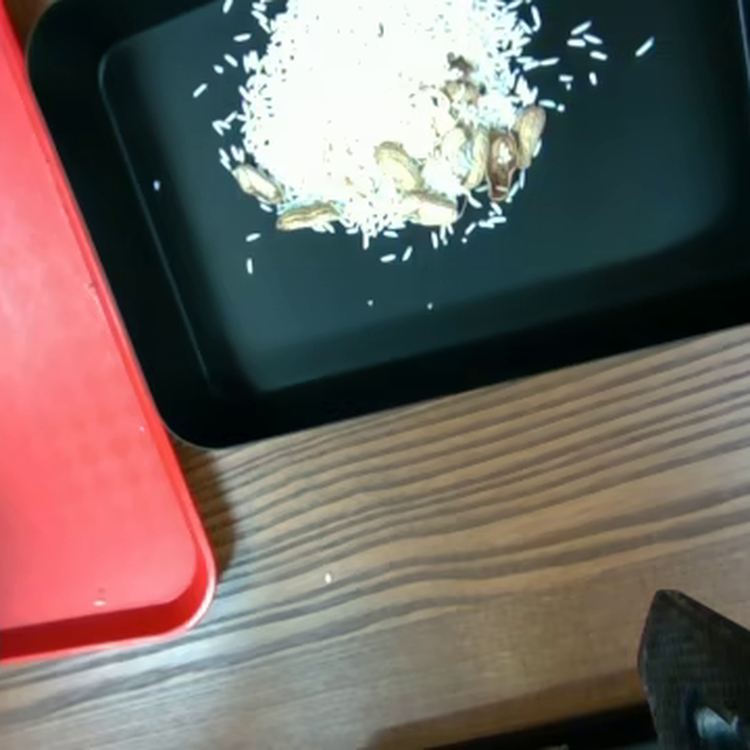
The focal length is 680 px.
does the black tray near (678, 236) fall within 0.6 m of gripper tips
yes
